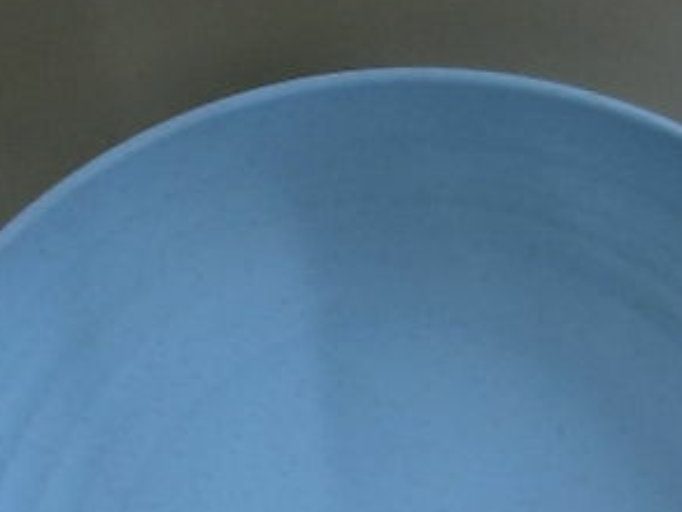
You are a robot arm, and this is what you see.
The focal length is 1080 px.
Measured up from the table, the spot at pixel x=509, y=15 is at 0.0 in.
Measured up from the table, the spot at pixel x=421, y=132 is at 0.8 in.
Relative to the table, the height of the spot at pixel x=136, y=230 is 0.8 in.
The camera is 9.0 in above the table.
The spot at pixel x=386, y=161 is 0.6 in above the table.
